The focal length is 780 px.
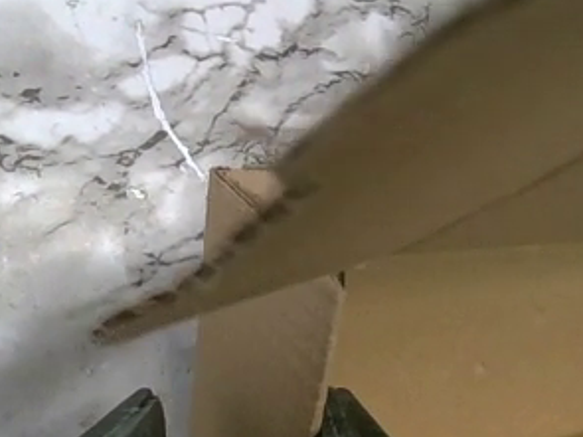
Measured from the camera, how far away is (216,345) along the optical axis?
15.6cm

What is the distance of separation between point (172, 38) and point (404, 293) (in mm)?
89

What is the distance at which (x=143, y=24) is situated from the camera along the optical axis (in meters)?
0.20

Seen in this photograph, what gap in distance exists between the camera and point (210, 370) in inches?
6.29

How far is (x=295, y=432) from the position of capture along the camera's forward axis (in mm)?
128

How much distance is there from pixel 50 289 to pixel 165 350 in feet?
0.10

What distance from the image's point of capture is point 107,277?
18.2 centimetres

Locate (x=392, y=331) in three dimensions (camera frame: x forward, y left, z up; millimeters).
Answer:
(195, -25, -29)

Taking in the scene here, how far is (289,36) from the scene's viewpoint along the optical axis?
0.763 ft

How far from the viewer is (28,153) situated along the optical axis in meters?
0.18

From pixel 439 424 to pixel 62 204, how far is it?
0.384ft

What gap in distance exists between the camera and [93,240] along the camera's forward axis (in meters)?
0.18

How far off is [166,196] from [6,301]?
0.05 metres

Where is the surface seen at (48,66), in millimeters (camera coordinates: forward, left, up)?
(185, 57, 35)

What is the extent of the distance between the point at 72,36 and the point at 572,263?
14.6 centimetres

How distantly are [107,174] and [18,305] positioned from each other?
39 millimetres

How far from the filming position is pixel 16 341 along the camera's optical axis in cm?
16.6

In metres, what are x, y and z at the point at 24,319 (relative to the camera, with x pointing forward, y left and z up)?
(0.168, 0.059, -0.022)
